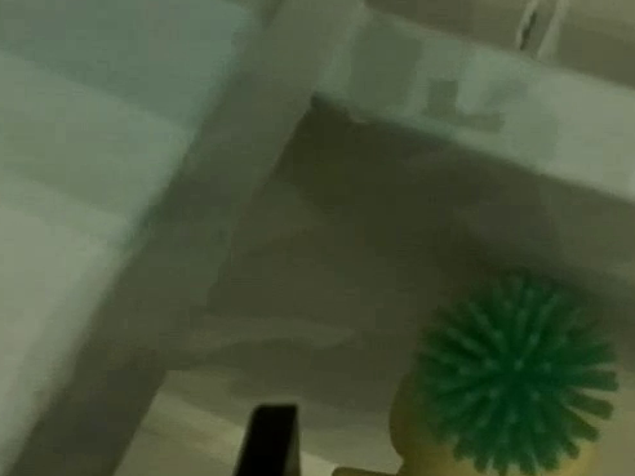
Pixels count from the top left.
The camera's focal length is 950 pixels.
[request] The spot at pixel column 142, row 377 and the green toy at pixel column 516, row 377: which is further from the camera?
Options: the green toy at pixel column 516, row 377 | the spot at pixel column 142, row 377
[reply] the green toy at pixel column 516, row 377
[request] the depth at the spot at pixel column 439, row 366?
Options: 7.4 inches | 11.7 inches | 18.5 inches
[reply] 7.4 inches
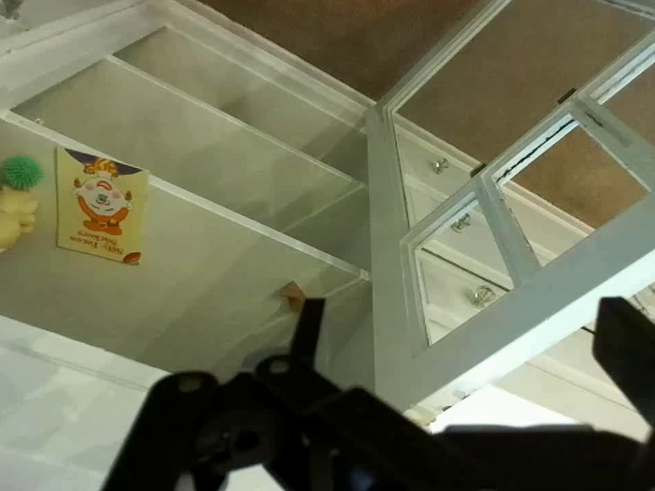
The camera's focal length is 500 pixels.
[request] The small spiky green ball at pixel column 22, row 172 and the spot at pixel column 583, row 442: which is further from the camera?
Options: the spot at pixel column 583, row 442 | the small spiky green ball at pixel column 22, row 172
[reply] the small spiky green ball at pixel column 22, row 172
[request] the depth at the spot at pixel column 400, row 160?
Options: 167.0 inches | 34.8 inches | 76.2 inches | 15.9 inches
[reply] 34.8 inches
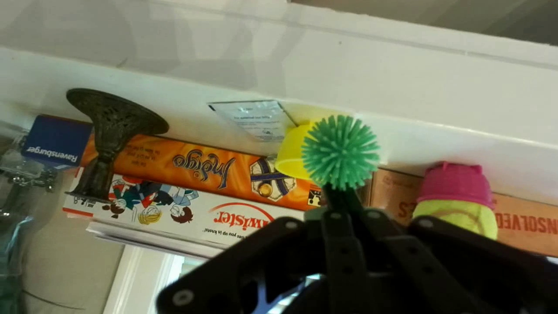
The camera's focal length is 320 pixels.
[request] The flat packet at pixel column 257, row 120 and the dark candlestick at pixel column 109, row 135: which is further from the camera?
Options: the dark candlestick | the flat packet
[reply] the dark candlestick
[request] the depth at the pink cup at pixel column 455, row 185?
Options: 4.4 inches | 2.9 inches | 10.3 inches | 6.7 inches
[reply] 10.3 inches
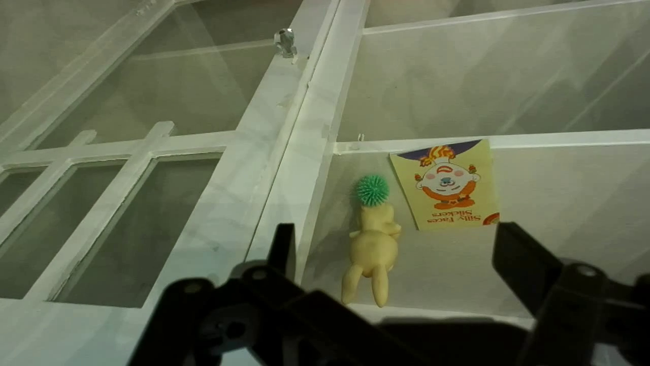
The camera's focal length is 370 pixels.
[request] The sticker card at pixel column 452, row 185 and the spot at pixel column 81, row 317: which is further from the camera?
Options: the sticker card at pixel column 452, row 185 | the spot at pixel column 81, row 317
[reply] the sticker card at pixel column 452, row 185
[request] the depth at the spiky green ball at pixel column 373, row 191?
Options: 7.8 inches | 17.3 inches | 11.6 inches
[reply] 17.3 inches
